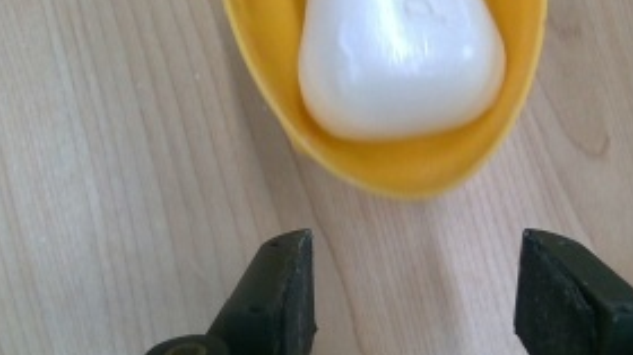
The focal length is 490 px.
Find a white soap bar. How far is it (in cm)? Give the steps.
Location: (401, 46)
Edges: (299, 56), (503, 56)
Size in the image = 503 - 299 = 204 px
Real size: about 4.9 cm
Depth = focal length * real size / size in the image = 490 * 4.9 / 204 = 11.8 cm
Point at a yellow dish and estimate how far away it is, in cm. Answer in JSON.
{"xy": [410, 168], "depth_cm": 11.9}
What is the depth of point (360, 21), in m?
0.113
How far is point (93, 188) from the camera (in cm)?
16.4
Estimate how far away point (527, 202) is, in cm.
16.6
